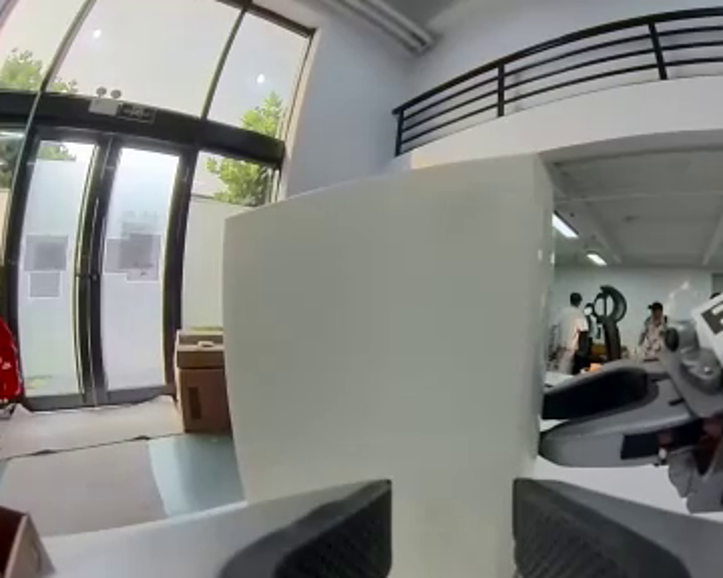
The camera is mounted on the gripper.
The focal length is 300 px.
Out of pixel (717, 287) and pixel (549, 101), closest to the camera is pixel (549, 101).
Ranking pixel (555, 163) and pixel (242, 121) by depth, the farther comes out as pixel (242, 121).
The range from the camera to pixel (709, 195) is 1.9 meters.
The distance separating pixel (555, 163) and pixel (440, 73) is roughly 2.0 meters.
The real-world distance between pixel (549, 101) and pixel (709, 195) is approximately 2.1 meters.
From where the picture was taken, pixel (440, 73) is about 3.5 meters away.
